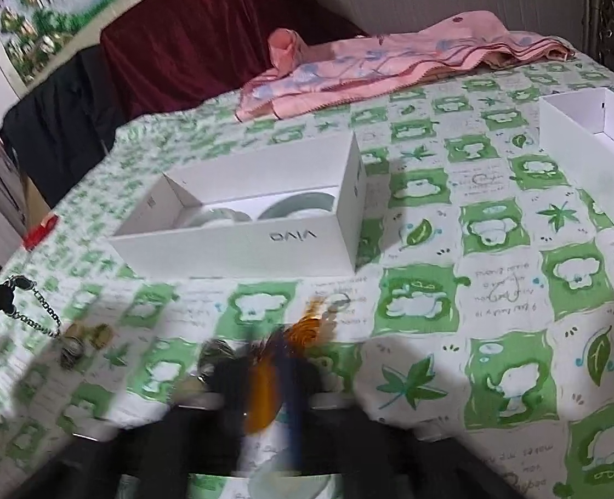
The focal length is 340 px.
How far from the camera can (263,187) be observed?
283mm

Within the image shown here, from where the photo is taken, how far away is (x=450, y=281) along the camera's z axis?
0.17m

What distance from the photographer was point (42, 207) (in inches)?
35.94

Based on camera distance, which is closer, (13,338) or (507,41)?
(13,338)

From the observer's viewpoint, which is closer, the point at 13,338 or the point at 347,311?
the point at 347,311

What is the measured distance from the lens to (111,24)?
552 millimetres

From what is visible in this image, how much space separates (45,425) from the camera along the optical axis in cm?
16.2

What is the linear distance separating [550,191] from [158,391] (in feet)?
0.92

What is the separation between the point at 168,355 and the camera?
189mm

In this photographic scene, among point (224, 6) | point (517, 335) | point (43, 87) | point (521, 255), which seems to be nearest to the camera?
point (517, 335)

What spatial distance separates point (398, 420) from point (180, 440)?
96mm

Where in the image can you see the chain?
(47, 313)

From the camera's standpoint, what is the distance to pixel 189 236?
0.20 m

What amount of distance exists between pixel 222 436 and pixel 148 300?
0.630ft

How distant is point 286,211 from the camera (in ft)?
0.83

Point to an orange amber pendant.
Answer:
[260,397]

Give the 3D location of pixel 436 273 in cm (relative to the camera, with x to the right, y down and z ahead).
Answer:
(7.1, 1.3, 17.5)

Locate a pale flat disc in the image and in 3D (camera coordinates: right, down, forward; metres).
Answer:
(288,489), at (-0.004, 0.100, 0.115)

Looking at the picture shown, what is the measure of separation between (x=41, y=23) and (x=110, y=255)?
1.12 m

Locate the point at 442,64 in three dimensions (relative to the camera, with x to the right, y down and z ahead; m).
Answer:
(0.181, -0.234, 0.361)

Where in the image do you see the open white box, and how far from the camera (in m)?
(260, 236), 0.190 m
